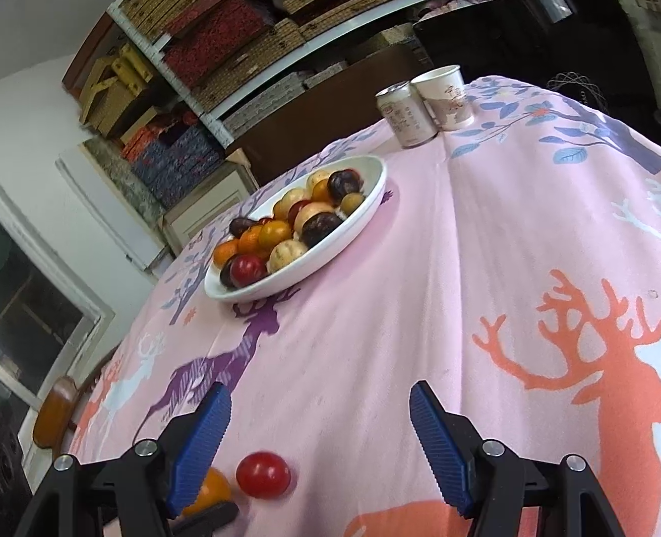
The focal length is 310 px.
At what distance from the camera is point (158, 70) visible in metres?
1.046

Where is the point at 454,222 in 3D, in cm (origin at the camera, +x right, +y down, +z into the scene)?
(9.8, -3.8, 23.2)

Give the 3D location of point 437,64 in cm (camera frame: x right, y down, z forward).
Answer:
(36.6, -71.7, 85.7)

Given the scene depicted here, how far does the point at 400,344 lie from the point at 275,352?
0.109 meters

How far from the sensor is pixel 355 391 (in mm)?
170

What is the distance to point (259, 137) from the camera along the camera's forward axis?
1229 millimetres

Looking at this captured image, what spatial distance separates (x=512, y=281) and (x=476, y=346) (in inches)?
1.87

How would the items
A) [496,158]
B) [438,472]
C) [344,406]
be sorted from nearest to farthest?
[438,472] < [344,406] < [496,158]

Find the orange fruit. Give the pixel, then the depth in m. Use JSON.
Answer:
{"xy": [212, 487], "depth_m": 0.129}

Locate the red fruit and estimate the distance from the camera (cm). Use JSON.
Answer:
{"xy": [264, 474], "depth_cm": 13.1}

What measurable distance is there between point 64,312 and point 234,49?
143.7cm

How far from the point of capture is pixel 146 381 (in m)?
0.345

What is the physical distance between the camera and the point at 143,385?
0.342m

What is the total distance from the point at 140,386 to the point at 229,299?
0.212 metres

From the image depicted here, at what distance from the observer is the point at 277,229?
330 mm

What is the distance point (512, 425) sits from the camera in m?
0.104

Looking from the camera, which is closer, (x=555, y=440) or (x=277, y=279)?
(x=555, y=440)

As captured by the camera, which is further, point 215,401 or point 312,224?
point 312,224

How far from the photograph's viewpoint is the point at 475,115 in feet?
1.235
